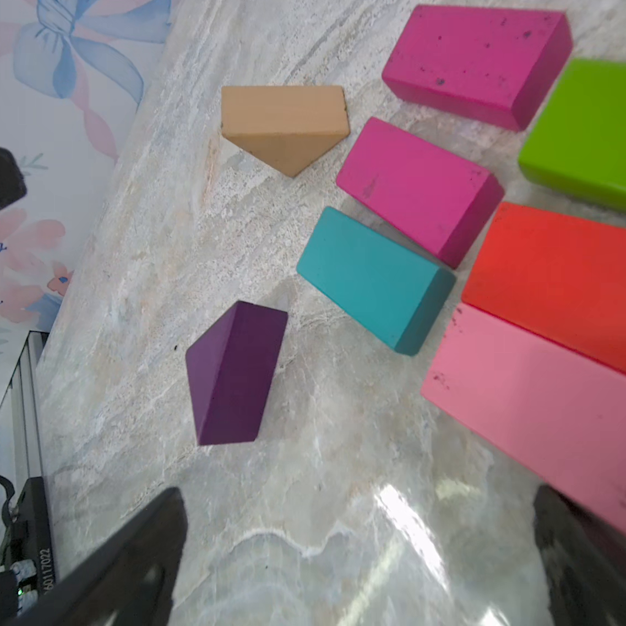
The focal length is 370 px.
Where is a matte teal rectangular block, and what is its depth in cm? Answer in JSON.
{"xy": [386, 285], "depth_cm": 12.7}
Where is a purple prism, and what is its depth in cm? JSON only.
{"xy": [232, 356], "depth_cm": 15.5}
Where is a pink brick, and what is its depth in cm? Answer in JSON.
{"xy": [618, 443], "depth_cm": 8.1}
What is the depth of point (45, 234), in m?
0.440
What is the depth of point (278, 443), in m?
0.163
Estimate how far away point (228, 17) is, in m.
0.287
